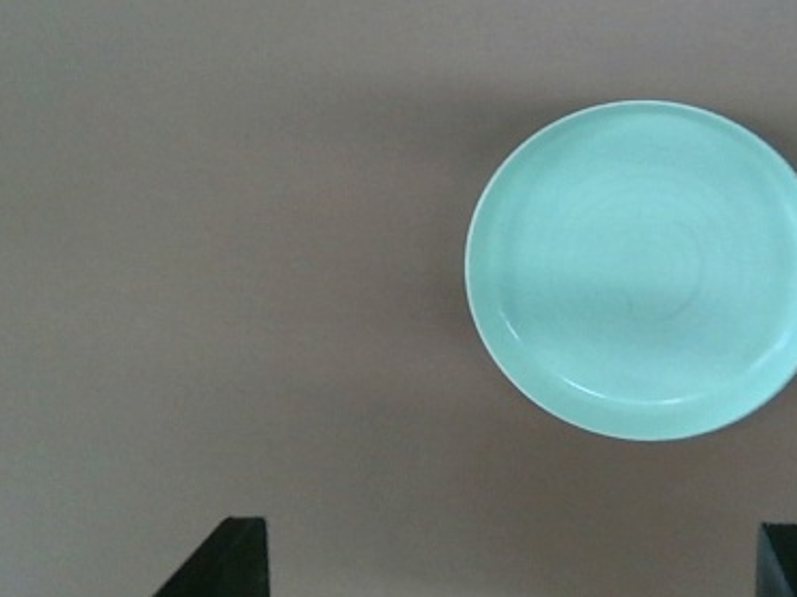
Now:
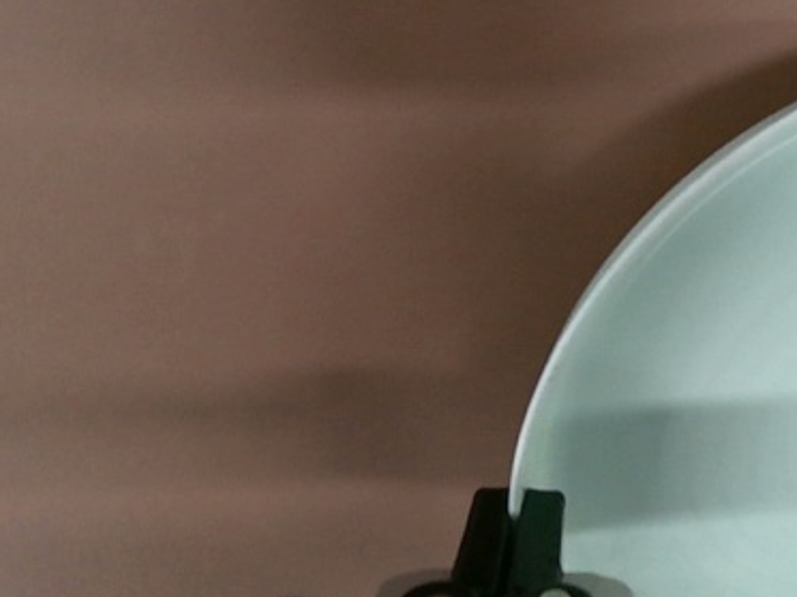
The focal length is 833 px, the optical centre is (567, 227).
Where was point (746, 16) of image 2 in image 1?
[612, 76]
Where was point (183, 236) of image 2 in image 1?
[395, 140]
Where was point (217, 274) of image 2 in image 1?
[405, 158]
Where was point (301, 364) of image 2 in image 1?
[430, 201]
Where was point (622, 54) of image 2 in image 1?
[565, 86]
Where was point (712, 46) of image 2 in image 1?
[599, 86]
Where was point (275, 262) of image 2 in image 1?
[427, 155]
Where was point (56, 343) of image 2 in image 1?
[338, 180]
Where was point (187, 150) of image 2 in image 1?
[403, 107]
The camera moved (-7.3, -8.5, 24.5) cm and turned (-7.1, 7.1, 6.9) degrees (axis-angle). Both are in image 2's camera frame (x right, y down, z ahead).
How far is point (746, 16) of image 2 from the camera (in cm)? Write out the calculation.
In image 1: (612, 76)
Lens distortion: small
With the camera's turn undone = (612, 76) rotated by (7.1, -7.1, -6.9) degrees = (483, -32)
Parallax in x = 483 - 746 = -263 px
Pixels from centre = 483 - 567 = -84 px
Depth = (focal length * move right - pixels from centre * move ahead) / parallax = (833 * (-7.3) - (-84) * 24.5) / (-263) = (-6080.9 - (-2058)) / (-263) = -4022.9 / (-263) = 15.3 cm
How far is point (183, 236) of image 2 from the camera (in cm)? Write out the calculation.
In image 1: (395, 140)
Lens distortion: small
With the camera's turn undone = (395, 140) rotated by (7.1, -7.1, -6.9) degrees = (263, 58)
Parallax in y = 58 - 236 = -178 px
Pixels from centre = 58 - 227 = -169 px
Depth = (focal length * move down - pixels from centre * move ahead) / parallax = (833 * (-8.5) - (-169) * 24.5) / (-178) = (-7080.5 - (-4140.5)) / (-178) = -2940 / (-178) = 16.5 cm
